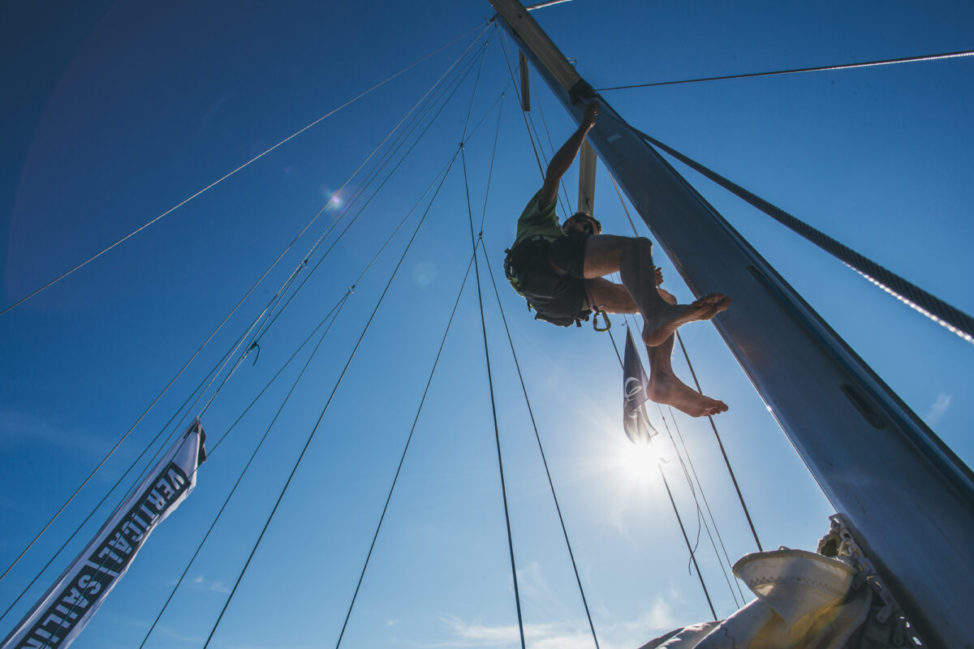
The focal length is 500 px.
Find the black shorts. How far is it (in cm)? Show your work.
Location: (555, 285)
Edge pixels: (555, 323), (563, 237)
Size in pixels = sqrt((563 - 555)^2 + (323 - 237)^2) = 86 px
Real size ≈ 27.3 cm
Distance = focal length * real size / size in pixels = 500 * 27.3 / 86 = 158.7 cm
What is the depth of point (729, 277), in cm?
97.3
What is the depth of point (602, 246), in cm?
137.5
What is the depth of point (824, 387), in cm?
78.9
